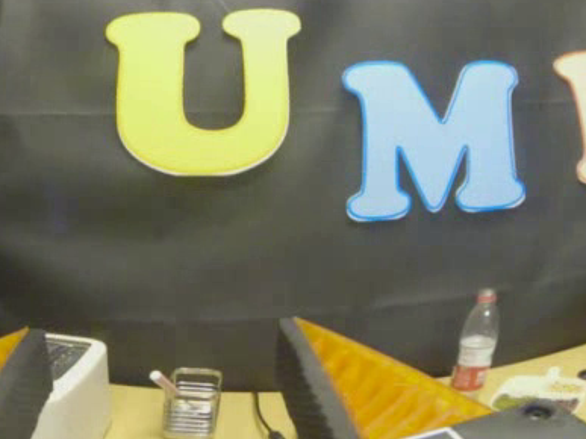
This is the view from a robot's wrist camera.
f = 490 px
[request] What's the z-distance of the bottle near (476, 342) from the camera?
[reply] Somewhere near 0.745 m.
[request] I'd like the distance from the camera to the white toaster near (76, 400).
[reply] Roughly 0.521 m from the viewpoint.
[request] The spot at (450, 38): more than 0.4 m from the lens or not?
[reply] yes
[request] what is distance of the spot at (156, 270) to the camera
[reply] Depth: 0.811 m.
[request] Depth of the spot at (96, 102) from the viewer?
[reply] 0.775 m from the camera.
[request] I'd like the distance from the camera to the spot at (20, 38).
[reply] Estimated at 0.746 m.
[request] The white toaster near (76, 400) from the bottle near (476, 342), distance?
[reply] Looks like 0.598 m.
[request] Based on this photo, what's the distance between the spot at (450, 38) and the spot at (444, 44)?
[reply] About 0.023 m apart.
